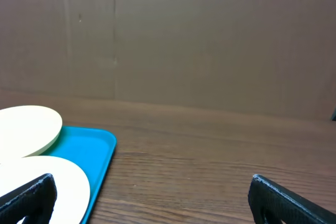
- How far to the side of the end effector does the white plate at [60, 181] lie?
[A] right by 14.1 cm
[B] left by 14.1 cm
- [B]
- Tell the distance of the fingers tips to the yellow-green plate at [11, 133].
[A] 66.6 cm
[B] 101.7 cm
[C] 43.5 cm
[D] 28.5 cm
- [C]
- How far must the jaws travel forward to reach the level of the white plate at [60, 181]?
[A] 16.5 cm
[B] 8.4 cm
[C] 32.3 cm
[D] 63.3 cm
- [A]
